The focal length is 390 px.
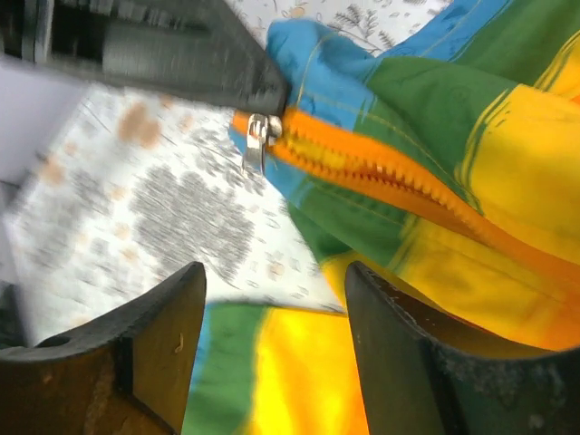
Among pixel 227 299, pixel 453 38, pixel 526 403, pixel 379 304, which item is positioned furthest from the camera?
pixel 227 299

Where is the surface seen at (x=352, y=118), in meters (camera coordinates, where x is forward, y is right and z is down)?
(0.139, 0.022, -0.035)

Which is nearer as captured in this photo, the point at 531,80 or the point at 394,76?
the point at 394,76

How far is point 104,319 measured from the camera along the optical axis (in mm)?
90

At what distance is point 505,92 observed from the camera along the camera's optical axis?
0.142 m

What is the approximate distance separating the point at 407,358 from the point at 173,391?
0.204 feet

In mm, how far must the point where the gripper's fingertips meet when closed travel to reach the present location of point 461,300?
83

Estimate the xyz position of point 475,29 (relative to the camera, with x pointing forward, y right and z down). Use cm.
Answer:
(21.2, 9.9, -10.0)

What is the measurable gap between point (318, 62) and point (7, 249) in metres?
0.511

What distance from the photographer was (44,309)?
1.304 feet

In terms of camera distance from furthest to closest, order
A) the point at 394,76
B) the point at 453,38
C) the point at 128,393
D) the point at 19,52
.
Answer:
the point at 453,38
the point at 394,76
the point at 19,52
the point at 128,393

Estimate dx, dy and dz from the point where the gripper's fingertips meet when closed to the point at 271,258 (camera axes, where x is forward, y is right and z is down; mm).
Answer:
(113, -7, 8)

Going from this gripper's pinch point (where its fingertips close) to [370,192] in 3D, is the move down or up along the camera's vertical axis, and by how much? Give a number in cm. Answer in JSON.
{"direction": "up", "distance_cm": 3.0}

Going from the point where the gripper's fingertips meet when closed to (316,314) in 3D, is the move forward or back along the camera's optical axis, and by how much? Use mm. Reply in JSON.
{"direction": "forward", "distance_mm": 81}

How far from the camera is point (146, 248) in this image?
1.099 ft

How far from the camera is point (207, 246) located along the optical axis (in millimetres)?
296

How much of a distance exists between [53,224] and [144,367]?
429mm

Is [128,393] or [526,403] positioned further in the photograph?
[128,393]

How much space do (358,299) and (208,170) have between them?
221 millimetres

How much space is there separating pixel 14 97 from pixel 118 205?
0.962ft

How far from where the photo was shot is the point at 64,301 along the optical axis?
381 millimetres

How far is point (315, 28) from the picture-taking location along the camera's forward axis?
144mm

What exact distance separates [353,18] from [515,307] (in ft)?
0.726

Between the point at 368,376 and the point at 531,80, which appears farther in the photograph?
the point at 531,80

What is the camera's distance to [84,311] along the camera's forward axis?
1.173 ft

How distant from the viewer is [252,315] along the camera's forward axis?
248 mm

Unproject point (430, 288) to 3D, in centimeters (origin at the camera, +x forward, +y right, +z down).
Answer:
(17.3, 6.1, 3.1)
